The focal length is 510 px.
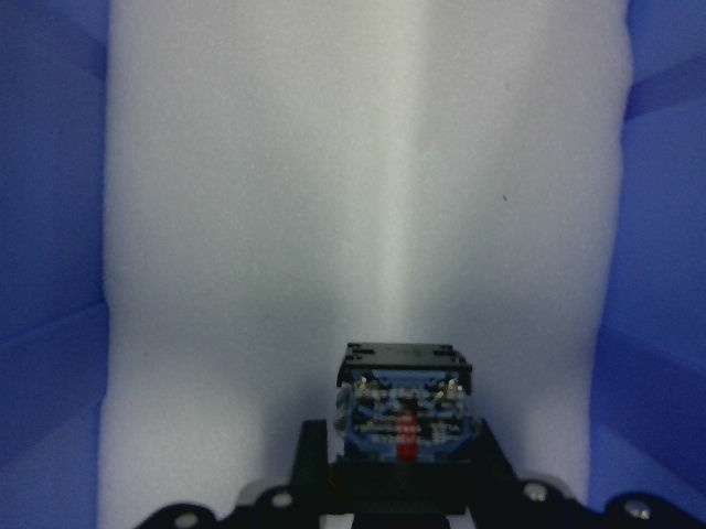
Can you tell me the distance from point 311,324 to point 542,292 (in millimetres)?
79

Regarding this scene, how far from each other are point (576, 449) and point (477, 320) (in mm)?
58

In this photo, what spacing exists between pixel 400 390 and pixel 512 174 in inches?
3.21

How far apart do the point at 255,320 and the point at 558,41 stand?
0.444ft

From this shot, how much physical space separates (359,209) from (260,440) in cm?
8.5

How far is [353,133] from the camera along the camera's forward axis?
167mm

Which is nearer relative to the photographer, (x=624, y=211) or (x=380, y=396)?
(x=380, y=396)

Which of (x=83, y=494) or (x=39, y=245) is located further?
(x=83, y=494)

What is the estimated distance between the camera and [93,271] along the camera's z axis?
0.540ft

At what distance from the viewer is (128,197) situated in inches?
6.53

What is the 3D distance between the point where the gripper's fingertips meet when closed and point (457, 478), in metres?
0.031

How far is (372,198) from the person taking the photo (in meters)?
0.170

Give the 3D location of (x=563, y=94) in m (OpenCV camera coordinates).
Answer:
(0.068, -0.056, 0.168)

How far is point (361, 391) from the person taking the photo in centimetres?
14.0

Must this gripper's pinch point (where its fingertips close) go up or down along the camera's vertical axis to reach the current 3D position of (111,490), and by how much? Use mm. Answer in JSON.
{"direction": "down", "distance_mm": 19}

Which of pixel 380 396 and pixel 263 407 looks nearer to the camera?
pixel 380 396

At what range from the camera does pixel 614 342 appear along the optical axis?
169 mm

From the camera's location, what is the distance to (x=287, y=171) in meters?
0.167

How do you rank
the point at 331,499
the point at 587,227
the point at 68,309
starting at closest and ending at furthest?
the point at 331,499 → the point at 68,309 → the point at 587,227

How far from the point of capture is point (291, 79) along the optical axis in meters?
0.165

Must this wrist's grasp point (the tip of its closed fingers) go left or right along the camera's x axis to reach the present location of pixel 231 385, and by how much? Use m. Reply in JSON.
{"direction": "left", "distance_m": 0.054}

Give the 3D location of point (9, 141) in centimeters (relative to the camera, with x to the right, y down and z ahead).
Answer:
(-8.4, -3.0, 12.4)

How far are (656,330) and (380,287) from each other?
8.5 cm

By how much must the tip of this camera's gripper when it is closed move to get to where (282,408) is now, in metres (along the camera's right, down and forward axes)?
(-0.036, -0.009, 0.014)

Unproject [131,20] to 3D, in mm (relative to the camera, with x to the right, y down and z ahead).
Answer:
(-70, -77, 160)

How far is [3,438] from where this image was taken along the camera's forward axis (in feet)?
0.414

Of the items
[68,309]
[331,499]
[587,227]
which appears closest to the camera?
[331,499]
